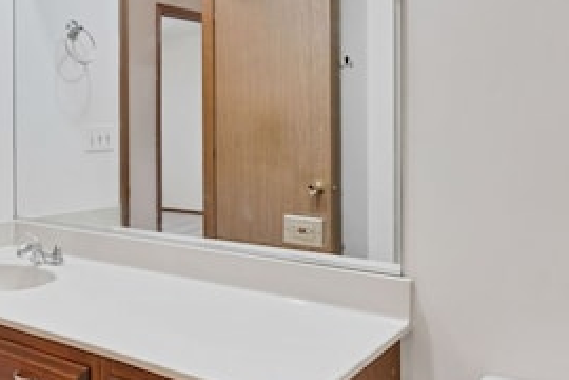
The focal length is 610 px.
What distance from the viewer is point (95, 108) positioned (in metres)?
2.20

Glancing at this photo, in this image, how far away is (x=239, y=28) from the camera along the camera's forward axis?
185cm

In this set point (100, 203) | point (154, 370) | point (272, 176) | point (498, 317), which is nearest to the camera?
point (154, 370)

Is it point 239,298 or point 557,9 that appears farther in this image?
point 239,298

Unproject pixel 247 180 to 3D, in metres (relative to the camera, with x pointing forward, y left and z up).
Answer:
(1.86, 0.12, 0.03)

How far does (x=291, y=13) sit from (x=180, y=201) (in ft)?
2.28

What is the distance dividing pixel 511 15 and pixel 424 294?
2.21 ft

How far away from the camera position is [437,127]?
1.52 meters

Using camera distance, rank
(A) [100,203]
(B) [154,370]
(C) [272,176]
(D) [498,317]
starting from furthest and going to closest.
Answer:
(A) [100,203]
(C) [272,176]
(D) [498,317]
(B) [154,370]

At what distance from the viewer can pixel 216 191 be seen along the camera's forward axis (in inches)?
75.5

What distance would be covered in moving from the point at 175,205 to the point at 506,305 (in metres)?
1.04

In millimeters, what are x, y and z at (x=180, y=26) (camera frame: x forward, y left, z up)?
(1977, 349, 538)

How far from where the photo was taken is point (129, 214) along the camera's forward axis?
82.6 inches

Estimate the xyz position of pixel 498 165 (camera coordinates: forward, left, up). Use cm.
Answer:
(145, -48, 6)

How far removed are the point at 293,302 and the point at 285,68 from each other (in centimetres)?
66

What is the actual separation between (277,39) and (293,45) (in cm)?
6

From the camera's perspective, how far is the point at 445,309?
1524mm

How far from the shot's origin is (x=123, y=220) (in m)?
2.11

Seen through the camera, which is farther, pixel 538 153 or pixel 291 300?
pixel 291 300

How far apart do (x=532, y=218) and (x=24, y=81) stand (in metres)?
1.87

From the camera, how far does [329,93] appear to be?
1.69 m

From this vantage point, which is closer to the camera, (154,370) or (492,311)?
(154,370)

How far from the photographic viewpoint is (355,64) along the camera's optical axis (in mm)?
1646
